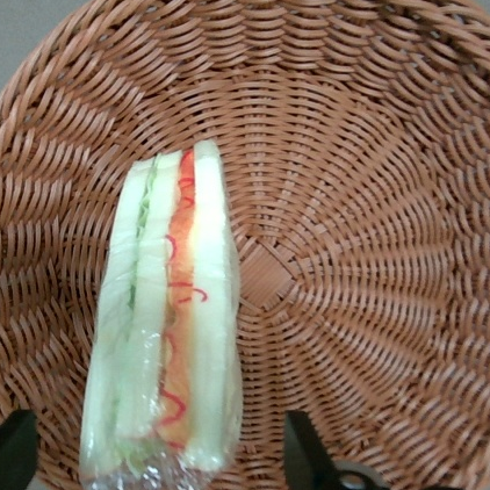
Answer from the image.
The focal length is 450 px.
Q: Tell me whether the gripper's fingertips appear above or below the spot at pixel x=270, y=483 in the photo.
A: Above.
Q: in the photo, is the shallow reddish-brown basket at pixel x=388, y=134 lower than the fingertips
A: No.
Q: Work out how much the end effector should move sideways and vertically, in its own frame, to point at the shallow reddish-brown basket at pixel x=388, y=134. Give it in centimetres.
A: Right: 11.3cm, then up: 11.3cm.
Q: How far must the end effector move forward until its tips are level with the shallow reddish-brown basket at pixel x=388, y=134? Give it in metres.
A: Approximately 0.090m.
